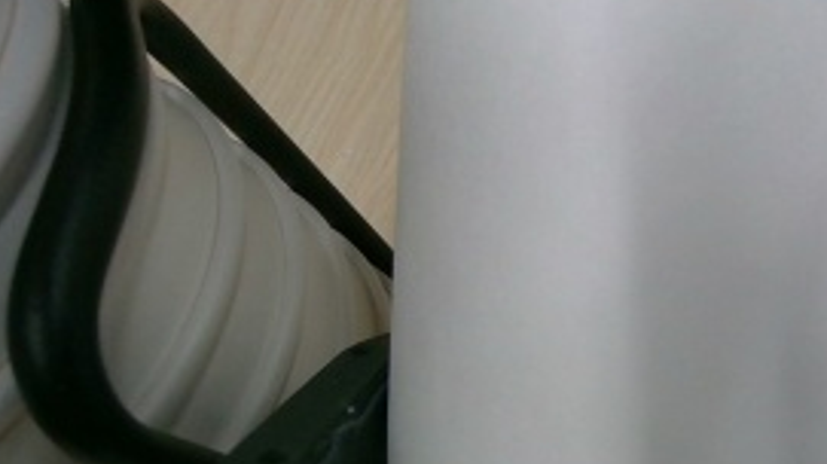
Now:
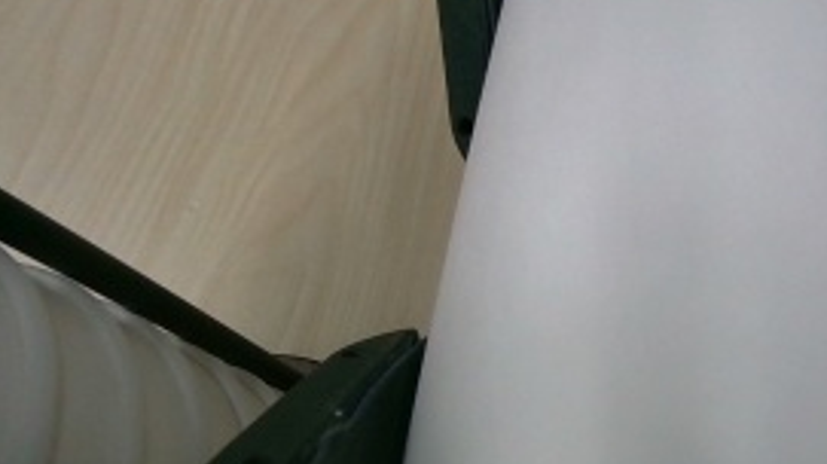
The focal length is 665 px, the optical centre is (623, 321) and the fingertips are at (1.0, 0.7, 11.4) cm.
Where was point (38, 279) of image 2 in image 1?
[241, 155]
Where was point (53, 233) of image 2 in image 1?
[247, 106]
